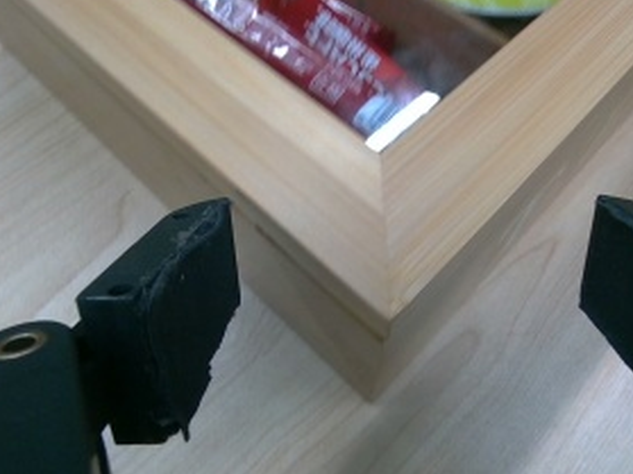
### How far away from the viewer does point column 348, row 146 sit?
10.9 cm.

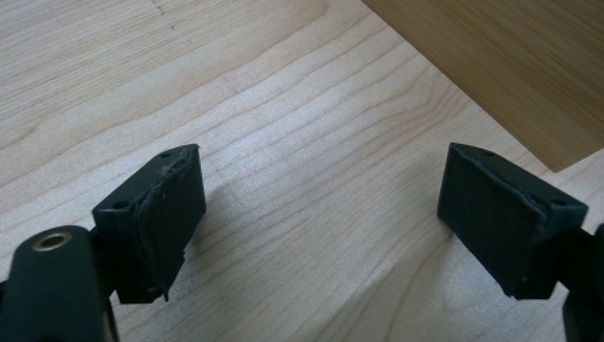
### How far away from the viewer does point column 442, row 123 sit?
11.4 cm.

